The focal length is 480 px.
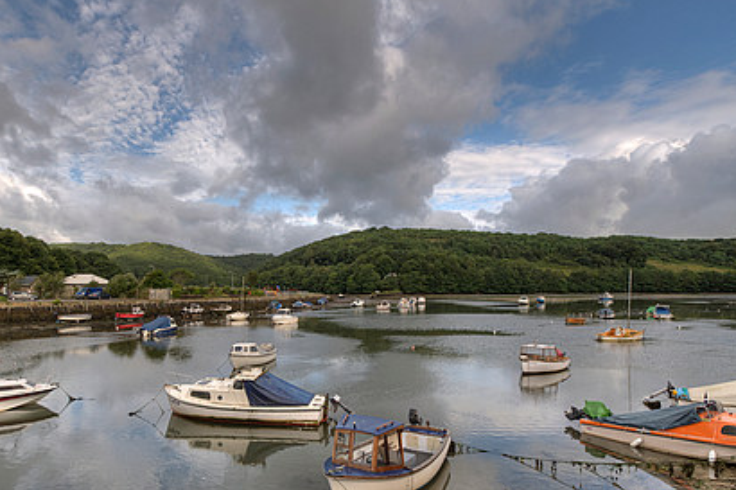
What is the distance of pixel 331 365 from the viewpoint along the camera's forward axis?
124ft

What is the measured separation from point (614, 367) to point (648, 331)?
34.2 metres

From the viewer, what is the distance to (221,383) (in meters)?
22.2

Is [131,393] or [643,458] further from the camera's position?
[131,393]

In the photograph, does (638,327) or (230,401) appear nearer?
(230,401)

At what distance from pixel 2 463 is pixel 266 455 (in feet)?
32.4

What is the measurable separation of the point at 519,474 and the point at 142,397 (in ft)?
67.3

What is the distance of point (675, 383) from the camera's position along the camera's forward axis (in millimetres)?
33200

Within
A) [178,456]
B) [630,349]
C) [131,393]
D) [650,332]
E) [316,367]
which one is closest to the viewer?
[178,456]

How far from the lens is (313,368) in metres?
36.4

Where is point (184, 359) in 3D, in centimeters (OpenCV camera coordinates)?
(-1642, 1032, 4014)

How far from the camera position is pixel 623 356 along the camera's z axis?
148ft

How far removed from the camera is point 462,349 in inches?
1889

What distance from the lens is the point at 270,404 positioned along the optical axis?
70.5 feet

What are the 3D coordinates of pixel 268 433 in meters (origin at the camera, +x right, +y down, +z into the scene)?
(-4.63, 8.70, 20.96)

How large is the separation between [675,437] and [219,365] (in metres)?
30.6

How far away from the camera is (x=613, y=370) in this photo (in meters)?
38.1

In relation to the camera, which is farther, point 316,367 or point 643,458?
point 316,367

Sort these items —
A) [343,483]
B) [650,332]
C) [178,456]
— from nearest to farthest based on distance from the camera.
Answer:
[343,483]
[178,456]
[650,332]

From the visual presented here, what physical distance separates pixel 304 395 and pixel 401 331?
1700 inches

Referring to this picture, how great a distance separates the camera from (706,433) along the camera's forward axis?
61.2 feet

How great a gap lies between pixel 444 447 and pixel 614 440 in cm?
836

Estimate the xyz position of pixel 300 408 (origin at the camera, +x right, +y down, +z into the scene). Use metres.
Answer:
(-3.19, 7.61, 21.37)
